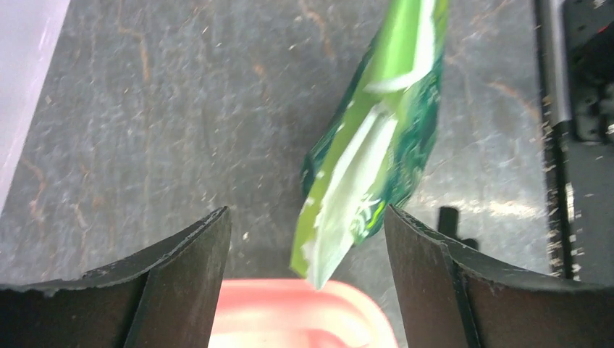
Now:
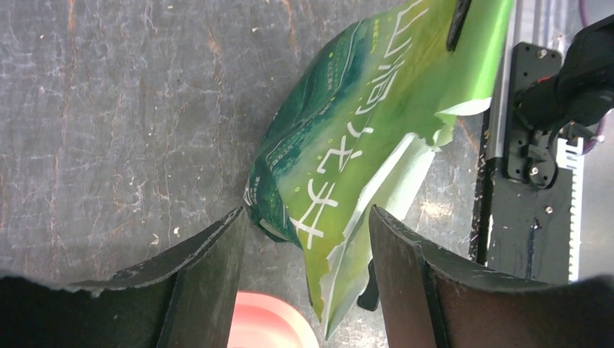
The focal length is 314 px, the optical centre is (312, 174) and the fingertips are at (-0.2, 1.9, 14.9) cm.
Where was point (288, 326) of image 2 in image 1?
[358, 310]
